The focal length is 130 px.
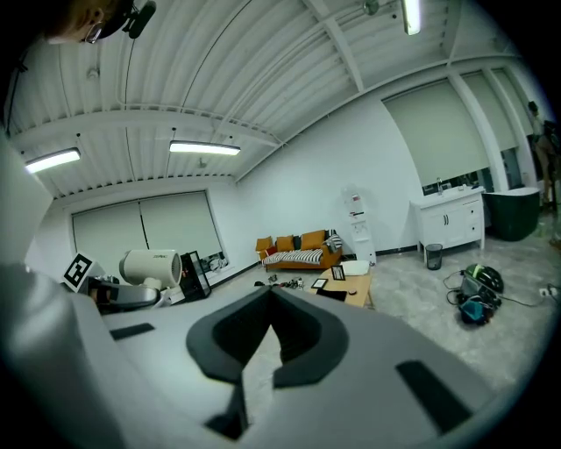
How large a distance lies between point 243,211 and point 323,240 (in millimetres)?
2460

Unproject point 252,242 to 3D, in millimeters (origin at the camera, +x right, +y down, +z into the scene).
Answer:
(-619, 541, 3889)

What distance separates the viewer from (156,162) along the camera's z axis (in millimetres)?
1847

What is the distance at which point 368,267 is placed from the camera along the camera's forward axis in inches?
39.59

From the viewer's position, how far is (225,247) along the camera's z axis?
3308mm

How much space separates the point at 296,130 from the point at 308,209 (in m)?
1.58

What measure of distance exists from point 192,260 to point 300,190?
2629mm

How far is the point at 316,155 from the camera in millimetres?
2275

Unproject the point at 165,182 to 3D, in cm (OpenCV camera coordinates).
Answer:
(-246.0, -94.2, 244.9)

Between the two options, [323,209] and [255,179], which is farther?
[255,179]

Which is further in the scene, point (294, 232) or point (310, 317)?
point (294, 232)

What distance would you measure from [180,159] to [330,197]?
295.8 cm

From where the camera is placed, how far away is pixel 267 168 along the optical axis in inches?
121.50

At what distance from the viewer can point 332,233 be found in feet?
7.75

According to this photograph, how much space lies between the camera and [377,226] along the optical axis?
186.0cm

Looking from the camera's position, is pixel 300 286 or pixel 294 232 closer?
pixel 300 286

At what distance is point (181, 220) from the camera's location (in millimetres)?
2783

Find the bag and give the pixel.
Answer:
(332, 295)
